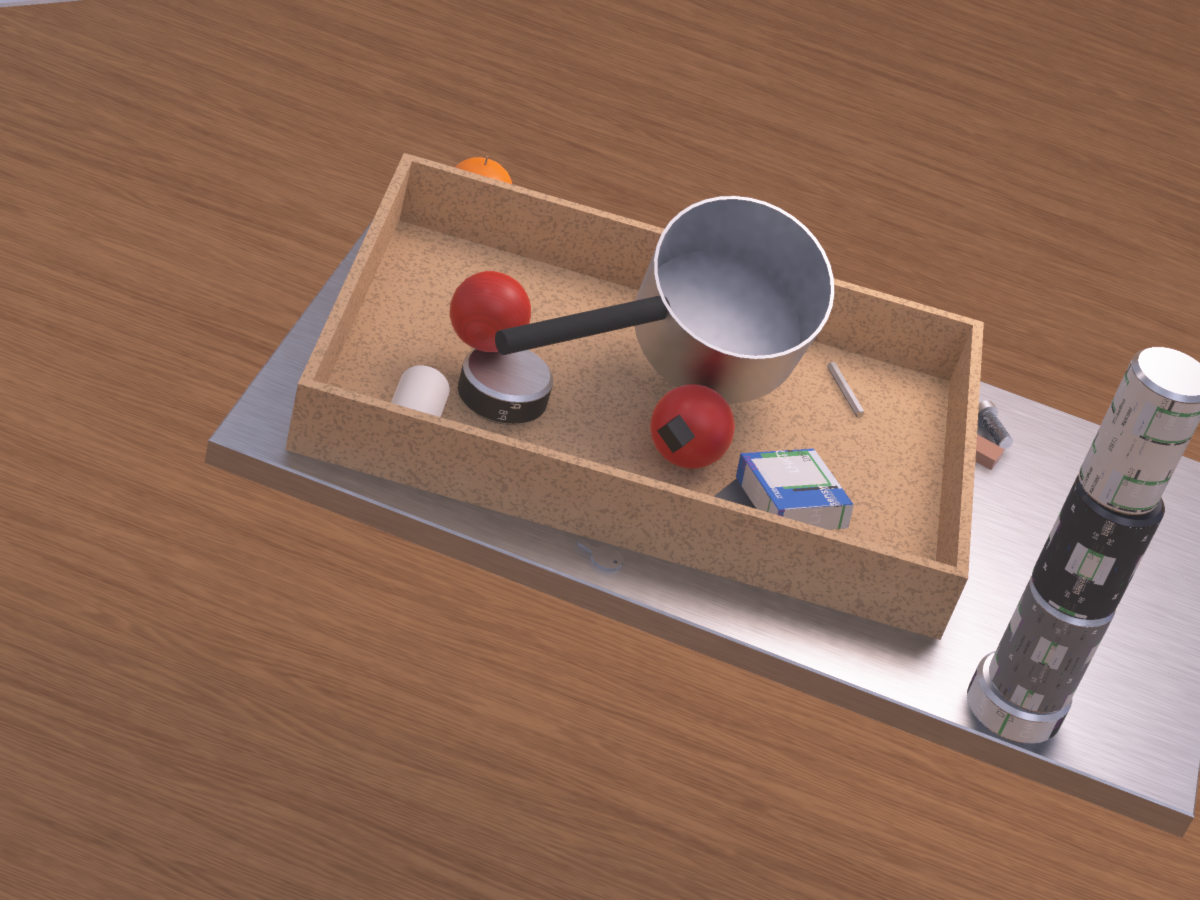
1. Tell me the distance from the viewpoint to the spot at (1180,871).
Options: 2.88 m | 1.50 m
2.88 m
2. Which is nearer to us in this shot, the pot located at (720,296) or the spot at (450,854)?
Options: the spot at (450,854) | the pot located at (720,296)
the pot located at (720,296)
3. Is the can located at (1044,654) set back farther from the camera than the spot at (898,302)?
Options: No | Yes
No
